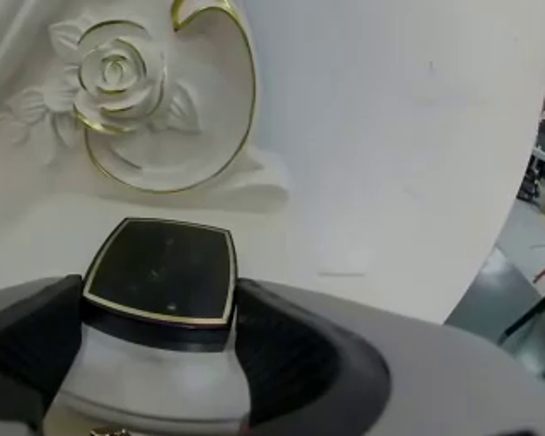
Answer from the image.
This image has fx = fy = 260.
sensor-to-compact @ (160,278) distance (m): 0.100
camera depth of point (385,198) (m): 0.221
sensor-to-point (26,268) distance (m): 0.103
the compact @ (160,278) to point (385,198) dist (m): 0.185
